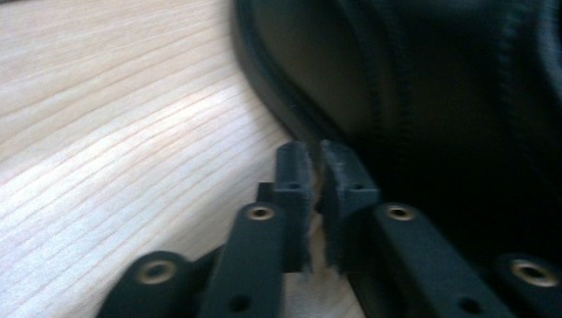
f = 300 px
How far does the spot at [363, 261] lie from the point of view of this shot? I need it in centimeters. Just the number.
7.9
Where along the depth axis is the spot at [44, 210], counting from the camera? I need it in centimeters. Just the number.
10.0
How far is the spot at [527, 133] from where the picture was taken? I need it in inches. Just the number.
2.6
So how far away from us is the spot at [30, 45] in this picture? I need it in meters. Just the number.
0.129
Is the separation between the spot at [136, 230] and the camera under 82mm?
no
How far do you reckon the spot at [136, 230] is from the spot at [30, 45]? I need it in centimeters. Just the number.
9.7
